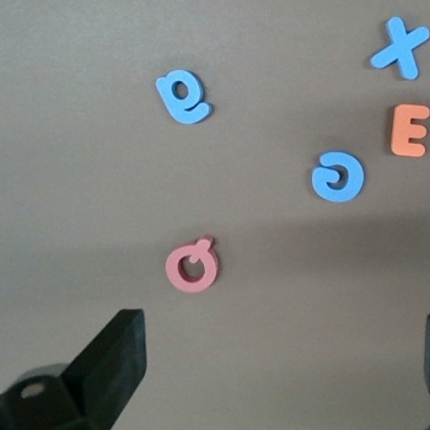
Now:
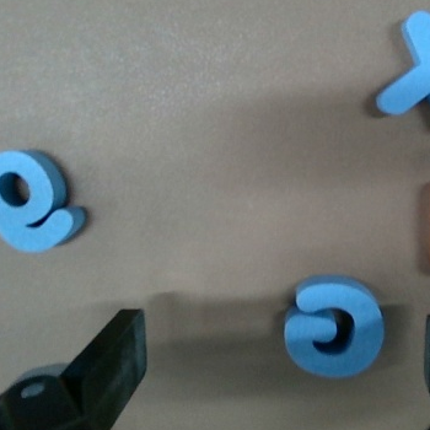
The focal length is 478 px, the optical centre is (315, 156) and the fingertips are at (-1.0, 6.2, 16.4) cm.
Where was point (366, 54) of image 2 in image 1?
[367, 35]
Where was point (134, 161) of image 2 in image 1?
[240, 81]
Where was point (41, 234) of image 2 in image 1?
[191, 114]
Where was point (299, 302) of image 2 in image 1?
[321, 161]
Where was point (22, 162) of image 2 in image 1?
[185, 76]
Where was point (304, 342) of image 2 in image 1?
[322, 181]
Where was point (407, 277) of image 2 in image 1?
[377, 154]
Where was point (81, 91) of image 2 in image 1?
[216, 42]
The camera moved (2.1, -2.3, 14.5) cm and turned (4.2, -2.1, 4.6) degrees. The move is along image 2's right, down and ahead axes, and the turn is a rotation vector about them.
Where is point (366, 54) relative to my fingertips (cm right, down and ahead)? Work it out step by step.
Same point in image 1: (367, 35)
Lens distortion: small, but the point shifts too little to triangulate reliably
Depth by eye ≈ 14.9 cm
Right of the camera = (x - centre x) * depth / focal length = (366 - 315) * 14.9 / 478 = 1.6 cm
Down from the camera = (y - centre y) * depth / focal length = (54 - 156) * 14.9 / 478 = -3.2 cm
Offset = (right, down, depth) - fingertips = (1.6, -3.2, 14.9) - (-1.0, 6.2, 16.4) = (2.6, -9.4, -1.5) cm
Between the fingers? no
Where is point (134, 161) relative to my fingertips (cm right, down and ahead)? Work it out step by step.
Same point in image 1: (240, 81)
Lens distortion: small
Without the rotation = (240, 81) rotated by (-4.2, 2.1, -4.6) degrees = (254, 122)
Disparity in x = 254 - 134 = 120 px
Pixels from centre = 254 - 315 = -61 px
Depth = (focal length * move right - pixels from centre * move ahead) / disparity = (478 * 2.1 - (-61) * 14.5) / 120 = (1003.8 - (-884.5)) / 120 = 1888.3 / 120 = 15.7 cm
Right of the camera = (x - centre x) * depth / focal length = (134 - 315) * 15.7 / 478 = -5.9 cm
Down from the camera = (y - centre y) * depth / focal length = (161 - 156) * 15.7 / 478 = 0.2 cm
Offset = (right, down, depth) - fingertips = (-5.9, 0.2, 15.7) - (-1.0, 6.2, 16.4) = (-4.9, -6.0, -0.7) cm
Between the fingers? no
